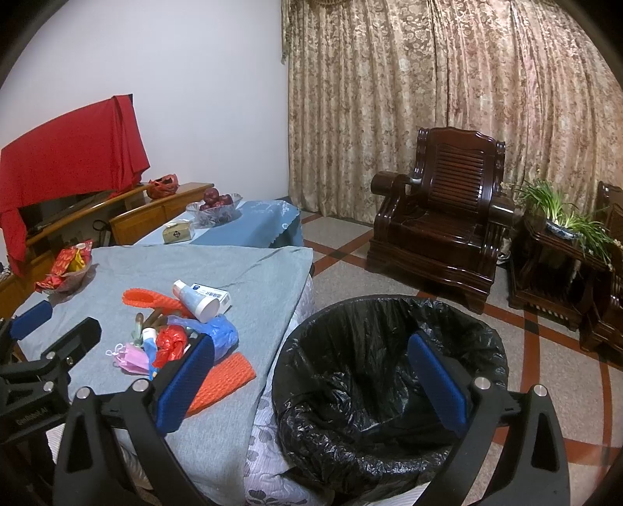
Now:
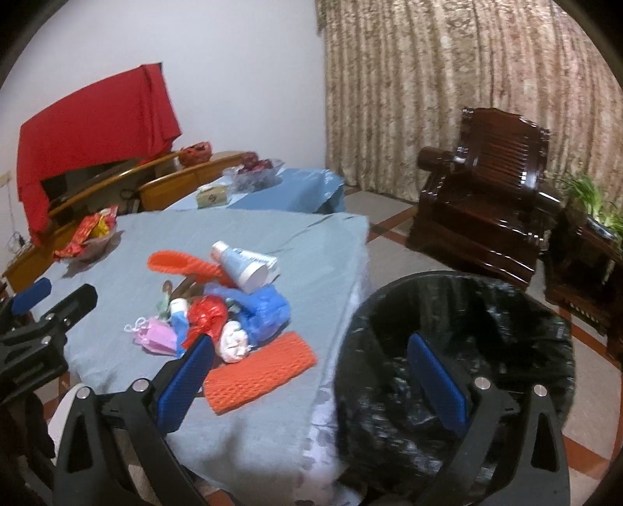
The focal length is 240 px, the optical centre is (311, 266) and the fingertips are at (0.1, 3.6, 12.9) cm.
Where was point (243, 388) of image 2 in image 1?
[199, 396]
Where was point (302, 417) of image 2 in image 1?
[245, 418]
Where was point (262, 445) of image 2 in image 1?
[216, 441]
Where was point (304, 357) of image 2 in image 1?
[245, 372]
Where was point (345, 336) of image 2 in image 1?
[279, 355]
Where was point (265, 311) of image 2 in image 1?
[216, 336]
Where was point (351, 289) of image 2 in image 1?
[291, 315]
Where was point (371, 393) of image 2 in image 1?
[293, 398]
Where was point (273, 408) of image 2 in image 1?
[223, 412]
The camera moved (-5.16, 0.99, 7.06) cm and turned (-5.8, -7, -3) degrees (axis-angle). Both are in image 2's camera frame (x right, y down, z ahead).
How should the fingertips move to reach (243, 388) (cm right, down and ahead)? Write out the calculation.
Match in image 1: (199, 396)
Lens distortion: too large to triangulate
Depth by eye ≈ 22.9 cm
Right of the camera ≈ -7.4 cm
Down from the camera ≈ 13.3 cm
From the fingertips = (right, down, depth) - fingertips = (-7.4, 13.3, 22.9) - (0.1, 3.6, 12.9) = (-7.5, 9.7, 10.0) cm
Would closing now pinch that exact spot? no
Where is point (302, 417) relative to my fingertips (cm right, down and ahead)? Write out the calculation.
Match in image 1: (245, 418)
Lens distortion: too large to triangulate
Depth by eye ≈ 21.0 cm
Right of the camera ≈ -1.0 cm
Down from the camera ≈ 15.4 cm
From the fingertips = (right, down, depth) - fingertips = (-1.0, 15.4, 21.0) - (0.1, 3.6, 12.9) = (-1.1, 11.8, 8.1) cm
Would closing now pinch that exact spot? no
